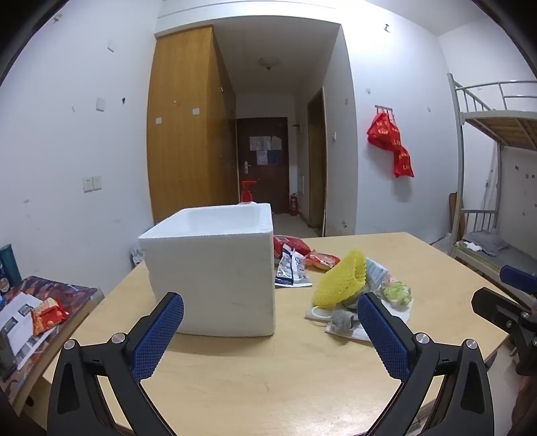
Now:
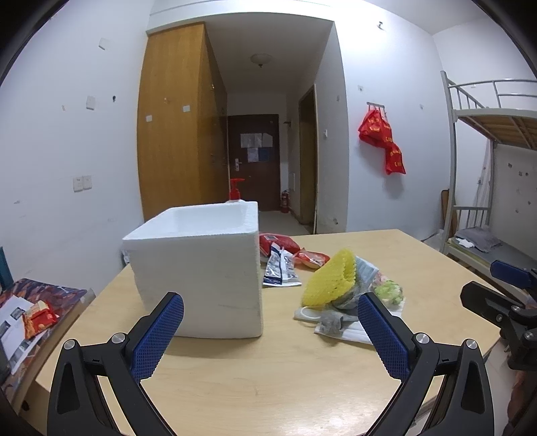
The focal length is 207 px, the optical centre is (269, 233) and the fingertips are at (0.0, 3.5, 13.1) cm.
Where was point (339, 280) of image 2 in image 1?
[350, 280]
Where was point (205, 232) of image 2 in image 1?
[221, 232]
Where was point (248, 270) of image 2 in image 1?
[261, 269]
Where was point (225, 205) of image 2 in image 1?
[238, 207]
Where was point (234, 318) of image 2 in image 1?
[246, 316]
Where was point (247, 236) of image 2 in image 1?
[262, 236]
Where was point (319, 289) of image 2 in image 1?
[331, 289]
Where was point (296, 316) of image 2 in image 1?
[307, 315]
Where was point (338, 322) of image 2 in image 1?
[348, 321]
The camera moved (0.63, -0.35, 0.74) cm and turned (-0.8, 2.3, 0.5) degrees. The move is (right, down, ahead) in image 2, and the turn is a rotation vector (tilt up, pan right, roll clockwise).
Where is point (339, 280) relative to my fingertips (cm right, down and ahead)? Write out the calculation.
Same point in image 1: (350, 280)
Lens distortion: small
Corrected for the turn = (350, 280) rotated by (0.8, -2.3, -0.5) degrees = (341, 276)
Disparity in y = 276 - 280 = -4 px, too small to triangulate
Depth by eye: about 26.5 cm
Right of the camera: about 9.5 cm
Down from the camera: about 6.4 cm
Offset = (right, down, depth) - fingertips = (9.5, 6.4, 26.5) - (0.0, 3.5, 13.1) = (9.5, 2.9, 13.4) cm
Would the fingertips close on that exact spot? no
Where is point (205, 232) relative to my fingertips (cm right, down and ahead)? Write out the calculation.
Same point in image 1: (221, 232)
Lens distortion: small
Corrected for the turn = (221, 232) rotated by (0.8, -2.3, -0.5) degrees = (212, 230)
Disparity in x = 212 - 205 = 7 px, too small to triangulate
Depth by eye: about 21.8 cm
Right of the camera: about -6.9 cm
Down from the camera: about -0.1 cm
Offset = (right, down, depth) - fingertips = (-6.9, -0.1, 21.8) - (0.0, 3.5, 13.1) = (-6.9, -3.6, 8.7) cm
Would the fingertips close on that exact spot? no
